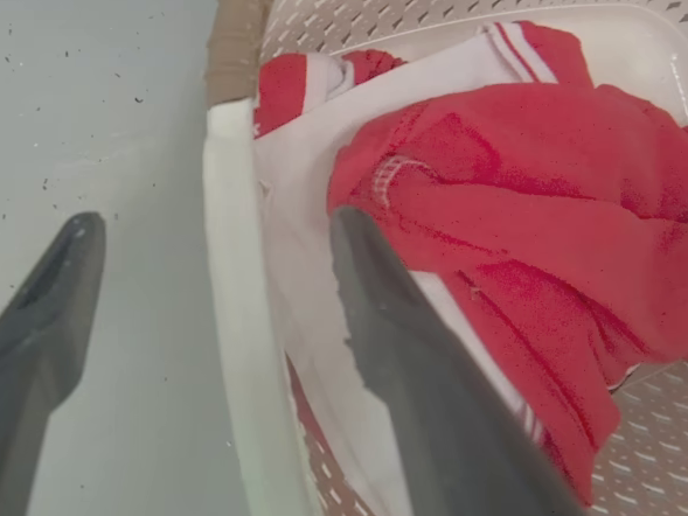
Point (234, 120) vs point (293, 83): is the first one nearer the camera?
yes

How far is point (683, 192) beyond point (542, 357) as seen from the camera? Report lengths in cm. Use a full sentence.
The additional distance from the camera to point (683, 192), beyond point (542, 357), is 5.5 cm.

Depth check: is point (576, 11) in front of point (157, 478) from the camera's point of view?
no

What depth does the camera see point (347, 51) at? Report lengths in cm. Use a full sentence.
Judging by eye, point (347, 51) is 26.2 cm from the camera.

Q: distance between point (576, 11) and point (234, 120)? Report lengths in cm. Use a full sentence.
A straight line from point (576, 11) to point (234, 120) would be 23.3 cm long.

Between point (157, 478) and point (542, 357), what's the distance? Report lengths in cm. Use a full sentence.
The Euclidean distance from point (157, 478) to point (542, 357) measures 16.4 cm.

